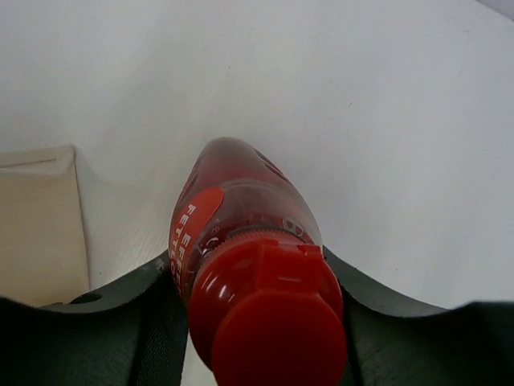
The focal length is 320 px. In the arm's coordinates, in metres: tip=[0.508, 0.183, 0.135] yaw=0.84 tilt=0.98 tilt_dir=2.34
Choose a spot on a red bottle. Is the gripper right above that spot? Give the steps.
Red bottle: at (259, 289)
Spot straight below the gripper: (249, 238)
Offset right in the image ≈ -0.005 m, ignoring height (the point only appears right of the landing spot because of the viewpoint)
Offset up in the image ≈ -0.007 m
Image right, in the arm's axes = (cos(yaw), sin(yaw)) = (cos(0.84), sin(0.84)) = (0.667, 0.745)
Image up, in the arm's axes = (-sin(yaw), cos(yaw)) = (-0.745, 0.667)
Move = offset right × image right + offset up × image up = -0.005 × (0.667, 0.745) + (-0.007) × (-0.745, 0.667) = (0.002, -0.008) m
Goal = tip + move = (0.508, 0.183) + (0.002, -0.008) = (0.510, 0.175) m
Distance to move = √(0.002² + (-0.008)²) = 0.008 m
Lined up (within 0.02 m)? 0.008 < 0.02, so yes
